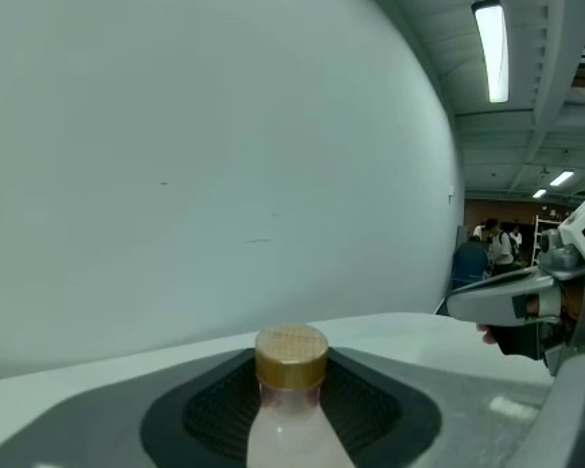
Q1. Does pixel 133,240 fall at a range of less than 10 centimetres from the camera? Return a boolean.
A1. false

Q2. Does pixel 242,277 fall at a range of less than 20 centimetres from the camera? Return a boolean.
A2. false

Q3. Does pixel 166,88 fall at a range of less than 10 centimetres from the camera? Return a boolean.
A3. false

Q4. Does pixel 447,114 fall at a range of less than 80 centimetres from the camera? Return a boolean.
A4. false

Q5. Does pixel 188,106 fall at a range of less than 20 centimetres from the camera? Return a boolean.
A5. false

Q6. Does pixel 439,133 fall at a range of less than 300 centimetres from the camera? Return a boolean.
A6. true

